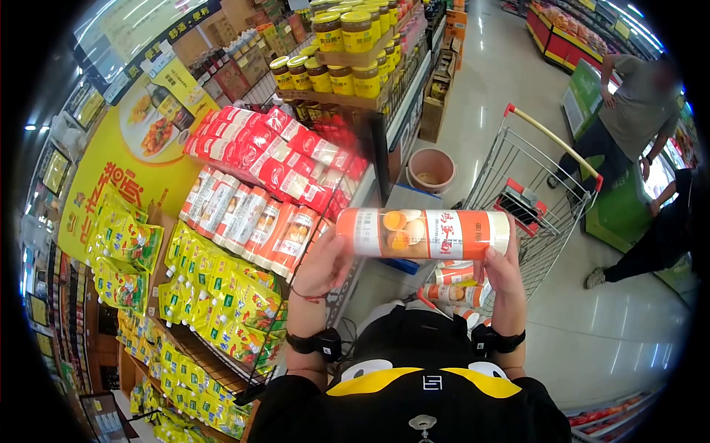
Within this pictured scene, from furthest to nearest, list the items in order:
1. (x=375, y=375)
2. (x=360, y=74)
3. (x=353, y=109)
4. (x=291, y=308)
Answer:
(x=353, y=109) → (x=360, y=74) → (x=291, y=308) → (x=375, y=375)

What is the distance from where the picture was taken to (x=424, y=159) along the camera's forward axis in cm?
150.3

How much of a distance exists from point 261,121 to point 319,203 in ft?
1.20

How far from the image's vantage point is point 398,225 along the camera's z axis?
11.66 inches

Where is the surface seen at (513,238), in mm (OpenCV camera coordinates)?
(227, 24, 285)

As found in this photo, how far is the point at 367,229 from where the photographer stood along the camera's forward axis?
30.2 cm

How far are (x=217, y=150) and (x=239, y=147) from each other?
9.3 centimetres

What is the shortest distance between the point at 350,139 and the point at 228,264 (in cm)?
63.0

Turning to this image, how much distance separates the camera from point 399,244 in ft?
0.96

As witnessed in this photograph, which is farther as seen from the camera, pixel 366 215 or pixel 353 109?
pixel 353 109

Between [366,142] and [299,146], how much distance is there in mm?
263

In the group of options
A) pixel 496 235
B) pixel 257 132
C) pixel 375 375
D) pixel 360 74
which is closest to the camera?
pixel 375 375

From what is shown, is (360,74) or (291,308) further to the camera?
(360,74)

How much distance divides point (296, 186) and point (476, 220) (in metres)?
0.58

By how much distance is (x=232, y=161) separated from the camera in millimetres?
670

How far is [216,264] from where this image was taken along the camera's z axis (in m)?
0.63

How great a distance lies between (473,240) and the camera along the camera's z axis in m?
0.27

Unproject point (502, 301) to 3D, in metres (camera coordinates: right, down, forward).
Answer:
(0.231, 0.132, 0.306)

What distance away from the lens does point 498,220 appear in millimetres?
266

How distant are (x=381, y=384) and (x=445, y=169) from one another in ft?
5.17

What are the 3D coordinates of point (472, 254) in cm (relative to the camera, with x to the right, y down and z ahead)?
(14.8, 4.3, 27.5)

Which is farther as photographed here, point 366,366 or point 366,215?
point 366,215

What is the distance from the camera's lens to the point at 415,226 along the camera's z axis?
11.41 inches
